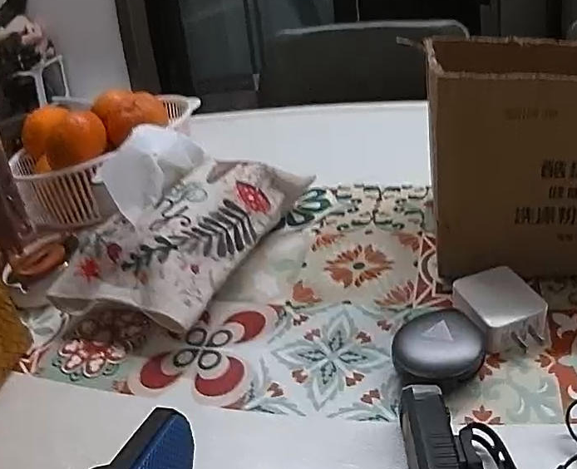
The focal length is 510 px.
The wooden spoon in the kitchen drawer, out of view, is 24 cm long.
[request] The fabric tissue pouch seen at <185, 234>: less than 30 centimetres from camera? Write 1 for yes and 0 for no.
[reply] 0
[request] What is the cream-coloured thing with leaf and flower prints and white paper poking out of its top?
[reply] It is a fabric tissue pouch with a tissue sticking out.
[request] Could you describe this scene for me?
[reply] A white table with a colourful floral-patterned covering holds a basket of oranges, a printed fabric tissue holder and an open cardboard box. A white plug-in charger and a rounded grey object sit near the box, with a dark object and black cable at the front edge. A dark chair back stands behind the table.
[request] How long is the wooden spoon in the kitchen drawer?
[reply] 24 cm long.
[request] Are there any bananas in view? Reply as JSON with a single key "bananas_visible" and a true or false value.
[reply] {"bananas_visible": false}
